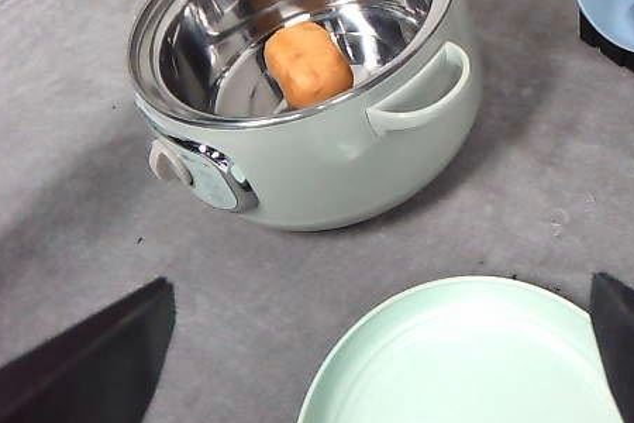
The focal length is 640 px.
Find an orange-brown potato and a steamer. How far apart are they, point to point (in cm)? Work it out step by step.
Orange-brown potato: at (306, 64), depth ≈ 45.9 cm
Steamer: at (330, 160), depth ≈ 39.7 cm
Offset in the image plane ≈ 7.1 cm
Depth offset = 45.9 - 39.7 = 6.2 cm
Distance = √(offset in the image plane² + depth offset²) = √(7.1² + 6.2²) = 9.4 cm
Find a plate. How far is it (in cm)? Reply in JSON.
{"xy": [468, 401], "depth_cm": 36.9}
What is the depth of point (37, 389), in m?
0.083
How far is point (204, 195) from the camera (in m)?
0.444
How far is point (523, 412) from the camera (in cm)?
35.8
